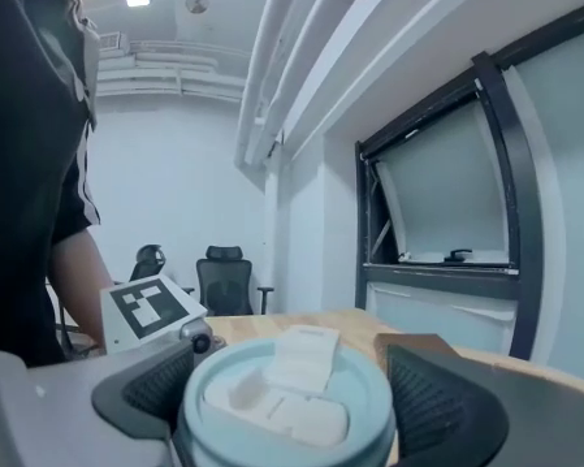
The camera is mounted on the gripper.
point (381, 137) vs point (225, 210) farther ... point (225, 210)
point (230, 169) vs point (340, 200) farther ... point (230, 169)
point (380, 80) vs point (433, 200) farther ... point (433, 200)
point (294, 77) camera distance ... 99.6 centimeters
